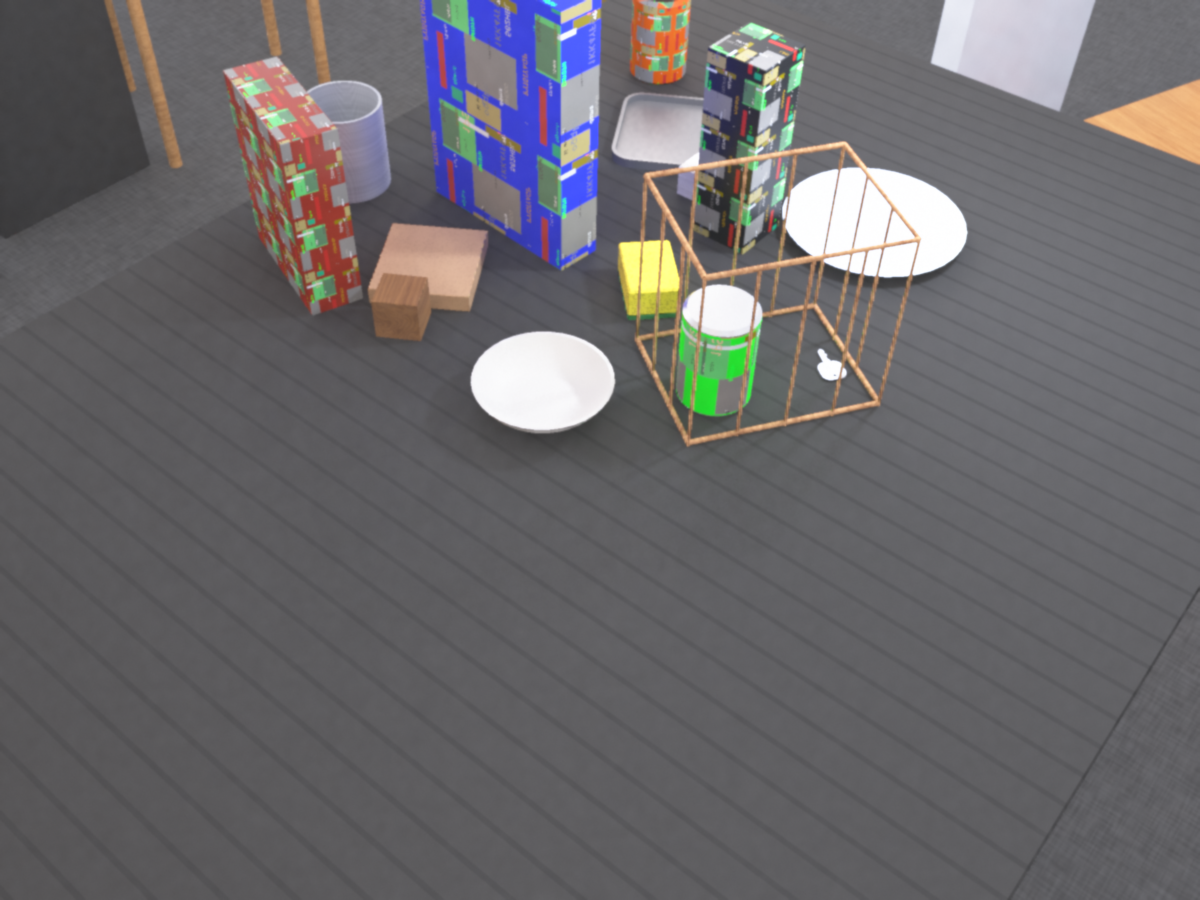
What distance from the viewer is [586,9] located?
1177 millimetres

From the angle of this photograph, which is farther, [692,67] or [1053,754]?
[692,67]

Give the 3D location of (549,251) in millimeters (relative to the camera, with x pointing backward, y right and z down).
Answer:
(-1367, -55, -218)

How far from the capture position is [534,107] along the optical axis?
1.25 metres

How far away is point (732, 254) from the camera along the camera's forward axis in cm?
139.8

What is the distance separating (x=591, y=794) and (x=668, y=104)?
98.1cm

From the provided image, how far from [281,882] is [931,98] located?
1.27 m

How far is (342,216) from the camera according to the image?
1249 millimetres

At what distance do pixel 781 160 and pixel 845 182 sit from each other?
15.3 cm

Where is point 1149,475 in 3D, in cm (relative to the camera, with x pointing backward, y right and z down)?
(-117.4, 51.8, 2.4)

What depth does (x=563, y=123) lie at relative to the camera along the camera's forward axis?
1240mm

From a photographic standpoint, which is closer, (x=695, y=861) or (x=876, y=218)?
(x=695, y=861)

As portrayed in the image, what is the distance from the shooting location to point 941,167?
1.53 meters

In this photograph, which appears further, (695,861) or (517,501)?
(517,501)

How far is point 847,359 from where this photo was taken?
1274mm

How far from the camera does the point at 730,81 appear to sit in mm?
1271

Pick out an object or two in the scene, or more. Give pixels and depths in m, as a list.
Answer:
- block (401, 306): 1.254 m
- box (435, 261): 1.345 m

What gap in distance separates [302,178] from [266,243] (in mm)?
202
